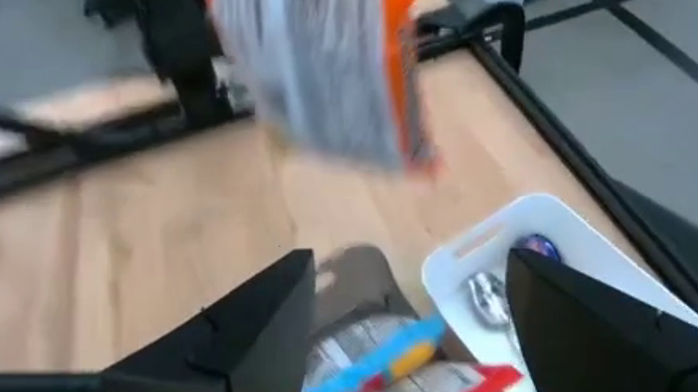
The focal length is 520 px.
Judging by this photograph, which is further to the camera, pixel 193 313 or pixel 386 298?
pixel 193 313

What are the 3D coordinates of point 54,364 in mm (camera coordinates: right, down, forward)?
(-281, 161, 500)

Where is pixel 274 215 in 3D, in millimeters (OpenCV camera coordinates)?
(-81, 22, 573)

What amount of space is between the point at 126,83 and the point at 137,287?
36.0cm

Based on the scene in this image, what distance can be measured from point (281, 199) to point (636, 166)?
1392 mm

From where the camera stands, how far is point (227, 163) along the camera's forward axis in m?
0.638

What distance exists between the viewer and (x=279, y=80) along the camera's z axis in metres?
0.263

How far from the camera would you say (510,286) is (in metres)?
0.106

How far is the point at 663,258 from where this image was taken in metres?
0.454

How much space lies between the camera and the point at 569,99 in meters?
1.803

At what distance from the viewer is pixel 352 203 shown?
0.567 m

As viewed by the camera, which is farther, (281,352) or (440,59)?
(440,59)

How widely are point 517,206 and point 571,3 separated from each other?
82.24 inches

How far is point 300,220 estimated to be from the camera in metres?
0.563

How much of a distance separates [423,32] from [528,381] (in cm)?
49.0

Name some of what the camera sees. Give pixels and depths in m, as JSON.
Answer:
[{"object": "bag", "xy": [317, 50], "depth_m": 0.245}]

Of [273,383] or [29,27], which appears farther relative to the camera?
[29,27]

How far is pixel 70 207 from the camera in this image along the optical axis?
0.630m
